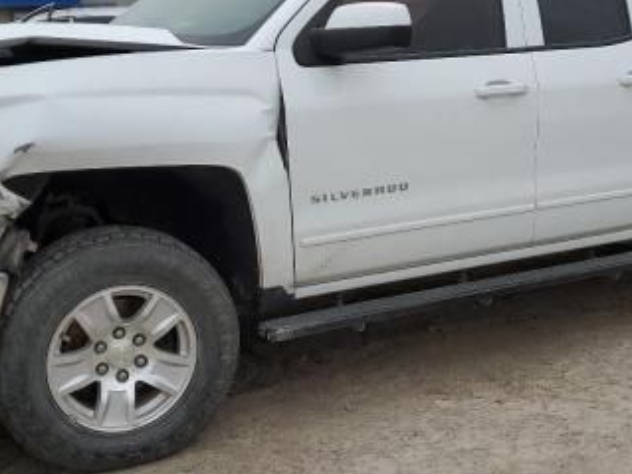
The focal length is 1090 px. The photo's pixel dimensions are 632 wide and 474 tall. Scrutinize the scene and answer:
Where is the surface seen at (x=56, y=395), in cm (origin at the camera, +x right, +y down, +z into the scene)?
(-89, 54, 377)

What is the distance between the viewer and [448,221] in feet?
15.0

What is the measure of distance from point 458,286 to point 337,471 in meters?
1.13

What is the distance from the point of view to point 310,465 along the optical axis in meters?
4.02

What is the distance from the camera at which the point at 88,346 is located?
3.84m

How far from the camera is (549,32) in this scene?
4879 mm

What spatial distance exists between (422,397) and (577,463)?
87 centimetres

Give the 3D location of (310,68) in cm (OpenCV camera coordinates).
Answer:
(-2, -65, 416)

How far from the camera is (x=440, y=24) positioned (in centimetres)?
461

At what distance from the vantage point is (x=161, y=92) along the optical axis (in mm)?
3825

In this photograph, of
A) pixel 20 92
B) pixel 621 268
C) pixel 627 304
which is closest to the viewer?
pixel 20 92

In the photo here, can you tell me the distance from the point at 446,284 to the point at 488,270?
2.27ft

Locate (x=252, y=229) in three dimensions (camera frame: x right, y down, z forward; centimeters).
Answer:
(-24, -3, 412)

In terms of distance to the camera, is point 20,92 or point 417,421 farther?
point 417,421

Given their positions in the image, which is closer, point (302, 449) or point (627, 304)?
point (302, 449)

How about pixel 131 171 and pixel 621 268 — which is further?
pixel 621 268

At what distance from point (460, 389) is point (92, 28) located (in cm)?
218

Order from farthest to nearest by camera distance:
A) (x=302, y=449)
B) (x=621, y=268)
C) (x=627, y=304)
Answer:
1. (x=627, y=304)
2. (x=621, y=268)
3. (x=302, y=449)

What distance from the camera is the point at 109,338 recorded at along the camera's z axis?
12.6 feet

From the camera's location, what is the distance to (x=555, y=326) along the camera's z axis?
569 centimetres

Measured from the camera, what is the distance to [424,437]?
4241 mm

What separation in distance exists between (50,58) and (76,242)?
678 mm

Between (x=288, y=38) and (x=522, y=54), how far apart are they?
118 centimetres
